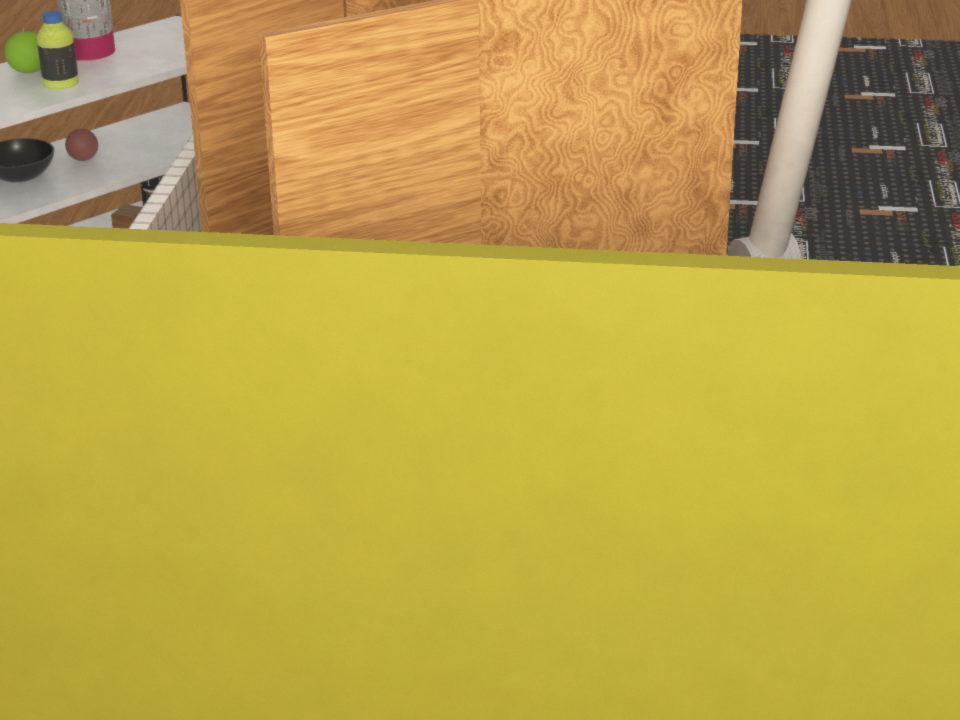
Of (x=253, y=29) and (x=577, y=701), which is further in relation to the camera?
(x=253, y=29)

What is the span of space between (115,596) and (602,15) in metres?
0.664

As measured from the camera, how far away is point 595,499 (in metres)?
1.330

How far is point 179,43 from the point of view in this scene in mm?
3222

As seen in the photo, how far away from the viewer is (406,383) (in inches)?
51.23

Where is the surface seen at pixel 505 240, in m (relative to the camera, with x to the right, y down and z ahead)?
(0.024, -0.112, 1.712)

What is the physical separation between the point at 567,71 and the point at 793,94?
1.283ft

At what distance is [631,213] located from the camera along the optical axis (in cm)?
174.8

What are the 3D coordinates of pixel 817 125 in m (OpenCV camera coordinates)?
(0.364, -0.253, 1.977)

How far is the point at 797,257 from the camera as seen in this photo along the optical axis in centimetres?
210.2

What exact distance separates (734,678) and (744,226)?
1.196 metres

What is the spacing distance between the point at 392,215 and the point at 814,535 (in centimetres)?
51.3

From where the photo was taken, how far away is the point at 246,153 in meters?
1.965

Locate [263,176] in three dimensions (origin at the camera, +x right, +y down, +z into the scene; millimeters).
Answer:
(-235, -200, 1993)

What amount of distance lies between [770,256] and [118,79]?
140.4 centimetres

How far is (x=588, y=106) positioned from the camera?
1.676m

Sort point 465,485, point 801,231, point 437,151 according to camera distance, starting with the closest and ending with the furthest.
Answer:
point 465,485 → point 437,151 → point 801,231

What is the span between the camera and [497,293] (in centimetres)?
125.6

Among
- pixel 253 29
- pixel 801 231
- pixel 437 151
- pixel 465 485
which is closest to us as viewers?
pixel 465 485

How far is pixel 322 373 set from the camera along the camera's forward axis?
1.306 meters

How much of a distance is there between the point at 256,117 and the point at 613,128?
44.8 cm
